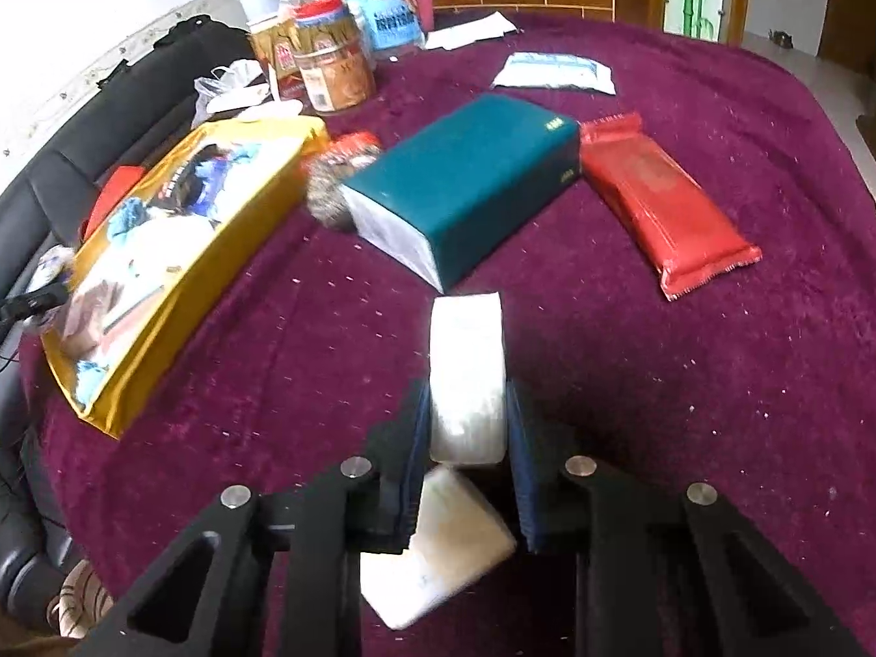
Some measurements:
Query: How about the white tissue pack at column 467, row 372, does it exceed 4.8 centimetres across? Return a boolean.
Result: False
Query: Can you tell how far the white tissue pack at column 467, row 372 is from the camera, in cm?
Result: 11.7
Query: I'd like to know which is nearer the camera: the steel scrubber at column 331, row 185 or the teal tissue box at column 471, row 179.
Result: teal tissue box
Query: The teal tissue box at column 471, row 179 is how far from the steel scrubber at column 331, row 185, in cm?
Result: 10.1
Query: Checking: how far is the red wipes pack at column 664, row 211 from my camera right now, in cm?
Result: 22.9
